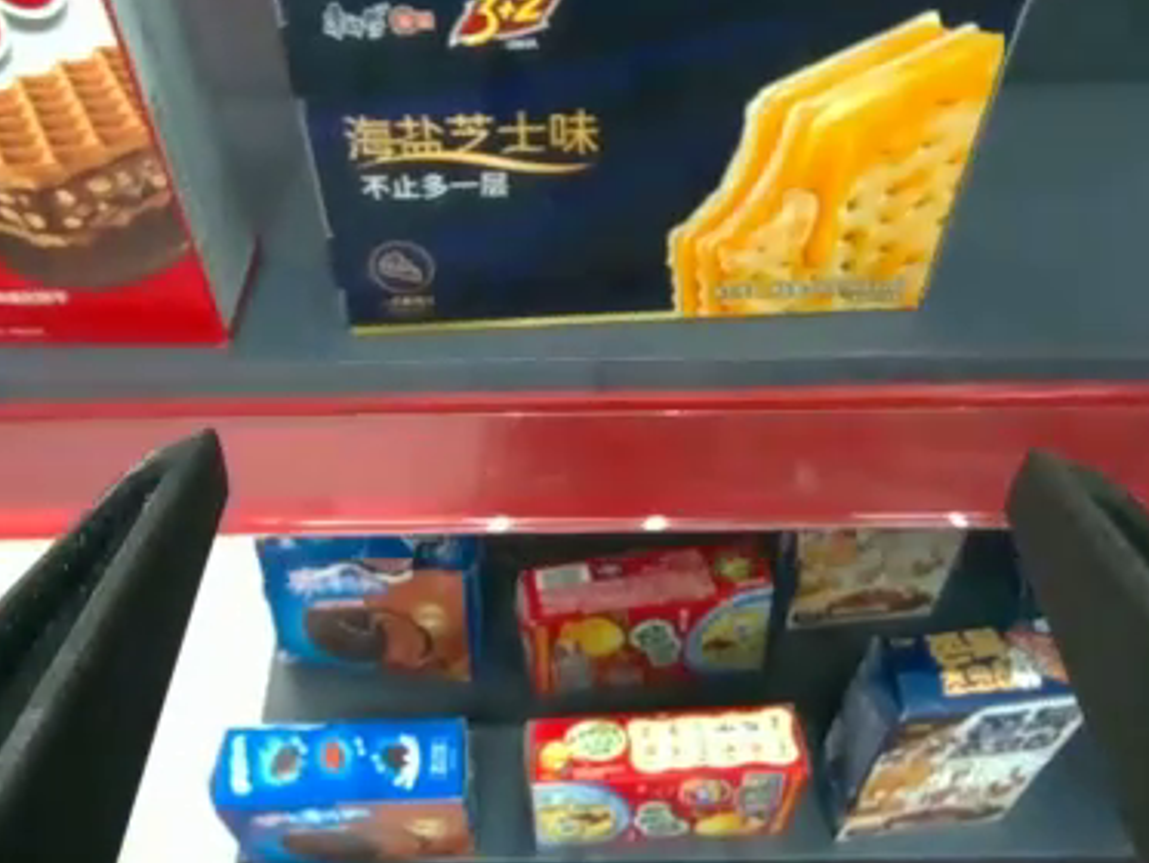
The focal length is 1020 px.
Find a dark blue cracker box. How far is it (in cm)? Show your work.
Pixel: (340, 796)
Opposite edges: (214, 800), (466, 789)
Apparent span = sqrt((466 - 214)^2 + (800 - 789)^2) = 252 px
Physical span: about 12.9 cm
Depth = focal length * physical span / apparent span = 1020 * 12.9 / 252 = 52.2 cm
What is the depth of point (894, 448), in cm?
26.6
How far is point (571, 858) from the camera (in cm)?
55.8
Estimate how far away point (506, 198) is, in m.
0.24
